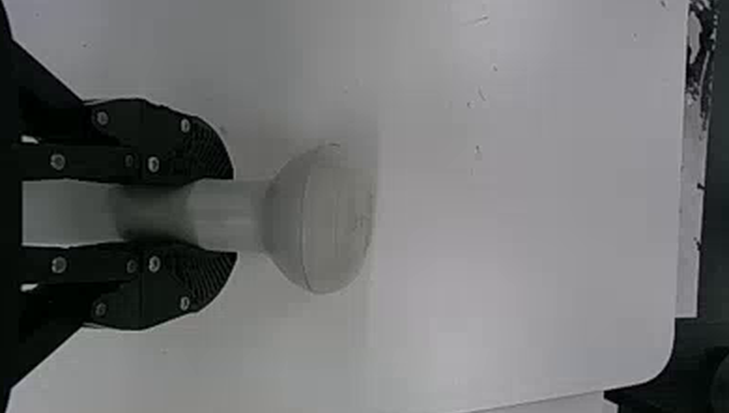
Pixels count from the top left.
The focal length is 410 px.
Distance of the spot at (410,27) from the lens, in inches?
about 10.1 in

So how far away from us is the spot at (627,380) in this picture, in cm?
about 33.2 cm

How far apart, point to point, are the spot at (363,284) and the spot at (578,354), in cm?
about 19.0 cm

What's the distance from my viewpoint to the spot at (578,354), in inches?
about 12.2 in

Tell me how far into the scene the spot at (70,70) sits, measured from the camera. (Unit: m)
about 0.189 m

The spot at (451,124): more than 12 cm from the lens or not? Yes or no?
yes

